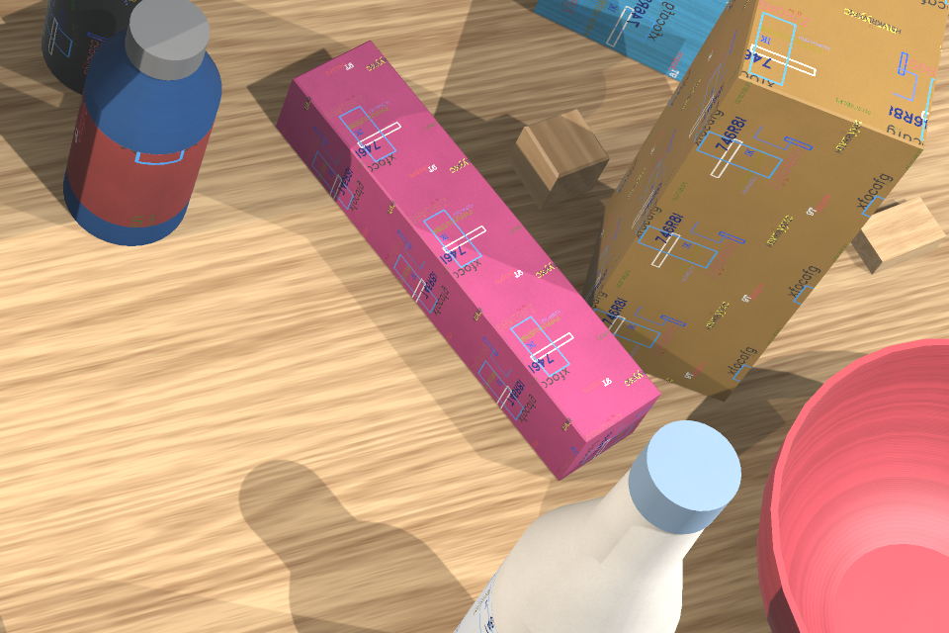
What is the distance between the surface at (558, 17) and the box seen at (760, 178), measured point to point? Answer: Best guess: 231 mm.
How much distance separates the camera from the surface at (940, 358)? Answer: Close to 934 mm.
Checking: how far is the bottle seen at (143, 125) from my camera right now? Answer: The depth is 868 mm.
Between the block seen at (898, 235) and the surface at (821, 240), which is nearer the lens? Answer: The surface at (821, 240) is nearer.
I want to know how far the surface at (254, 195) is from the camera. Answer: It's about 967 mm away.
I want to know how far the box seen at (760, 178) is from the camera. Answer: The box seen at (760, 178) sits about 850 mm away.
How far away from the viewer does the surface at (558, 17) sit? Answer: The surface at (558, 17) sits about 1053 mm away.
